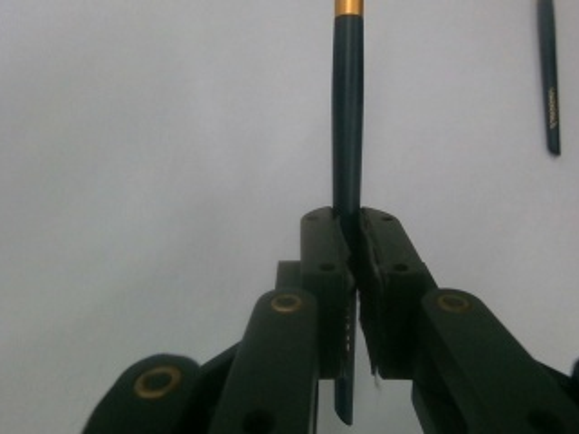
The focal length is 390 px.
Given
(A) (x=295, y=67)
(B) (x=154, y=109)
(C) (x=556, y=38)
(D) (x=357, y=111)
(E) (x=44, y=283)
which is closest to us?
(D) (x=357, y=111)

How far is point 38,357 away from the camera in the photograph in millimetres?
121

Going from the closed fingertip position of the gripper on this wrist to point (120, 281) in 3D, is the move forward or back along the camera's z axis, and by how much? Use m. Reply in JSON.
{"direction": "forward", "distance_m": 0.020}

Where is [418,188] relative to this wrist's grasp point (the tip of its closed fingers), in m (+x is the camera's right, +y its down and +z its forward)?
(0.041, -0.020, 0.054)

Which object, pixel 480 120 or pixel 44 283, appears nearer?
pixel 44 283

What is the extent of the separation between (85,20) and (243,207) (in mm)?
105

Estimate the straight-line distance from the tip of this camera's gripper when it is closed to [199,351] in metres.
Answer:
0.060

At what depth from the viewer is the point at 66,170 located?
0.469 feet

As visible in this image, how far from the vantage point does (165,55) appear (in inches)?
6.62

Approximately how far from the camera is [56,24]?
0.538 feet

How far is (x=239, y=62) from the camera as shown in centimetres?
17.4

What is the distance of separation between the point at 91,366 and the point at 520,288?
16.2 centimetres

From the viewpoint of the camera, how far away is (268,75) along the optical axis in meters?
0.174

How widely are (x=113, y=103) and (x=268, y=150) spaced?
0.063m

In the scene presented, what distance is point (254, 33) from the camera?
0.181m

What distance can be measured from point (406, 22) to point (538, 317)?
0.156 m

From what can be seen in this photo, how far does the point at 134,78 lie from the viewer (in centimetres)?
16.1

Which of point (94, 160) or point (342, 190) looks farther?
point (94, 160)

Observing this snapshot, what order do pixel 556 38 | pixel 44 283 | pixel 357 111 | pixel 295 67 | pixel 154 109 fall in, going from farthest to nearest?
pixel 556 38 → pixel 295 67 → pixel 154 109 → pixel 44 283 → pixel 357 111

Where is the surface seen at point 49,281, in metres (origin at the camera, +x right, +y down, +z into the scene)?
(-0.077, 0.021, 0.129)

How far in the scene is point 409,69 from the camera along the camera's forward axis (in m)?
0.191

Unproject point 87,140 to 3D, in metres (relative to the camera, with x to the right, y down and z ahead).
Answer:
(-0.075, -0.028, 0.149)

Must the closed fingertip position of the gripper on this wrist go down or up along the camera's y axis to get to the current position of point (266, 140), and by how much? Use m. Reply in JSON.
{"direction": "up", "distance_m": 0.039}

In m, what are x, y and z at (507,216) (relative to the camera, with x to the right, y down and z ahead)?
(0.098, 0.000, 0.171)

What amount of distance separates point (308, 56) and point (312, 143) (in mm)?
46

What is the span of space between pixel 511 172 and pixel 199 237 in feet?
0.474

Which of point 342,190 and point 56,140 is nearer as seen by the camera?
point 342,190
